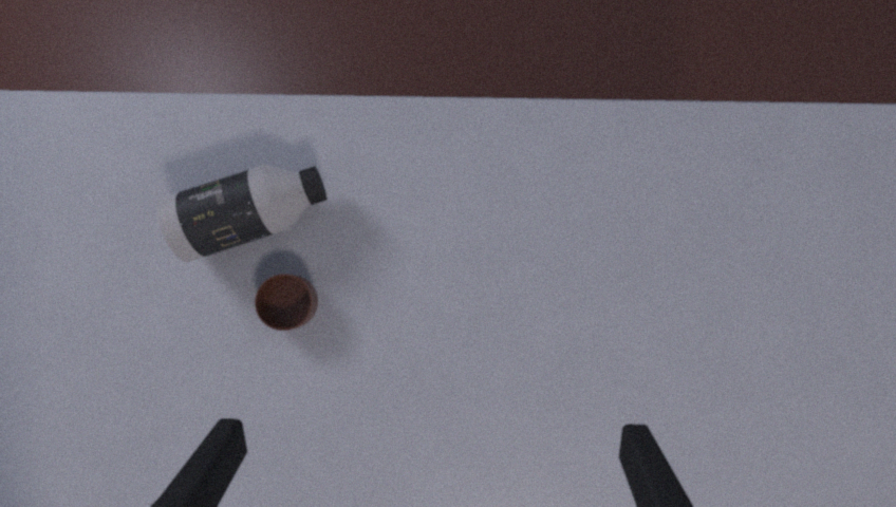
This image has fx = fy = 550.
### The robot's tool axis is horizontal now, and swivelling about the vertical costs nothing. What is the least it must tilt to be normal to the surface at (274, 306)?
approx. 90 deg

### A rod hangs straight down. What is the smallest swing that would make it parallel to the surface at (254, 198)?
approx. 86 deg

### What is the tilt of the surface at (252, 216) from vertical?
approx. 60 deg

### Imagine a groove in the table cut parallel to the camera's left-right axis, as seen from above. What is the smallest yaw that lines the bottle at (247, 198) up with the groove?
approx. 19 deg

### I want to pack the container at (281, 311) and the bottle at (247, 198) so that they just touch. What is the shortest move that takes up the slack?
approx. 3 centimeters

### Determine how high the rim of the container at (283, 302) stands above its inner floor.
approx. 2 centimeters

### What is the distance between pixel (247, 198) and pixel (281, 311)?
approx. 10 centimeters

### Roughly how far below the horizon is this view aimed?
approx. 86 deg

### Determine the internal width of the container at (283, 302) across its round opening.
approx. 4 centimeters

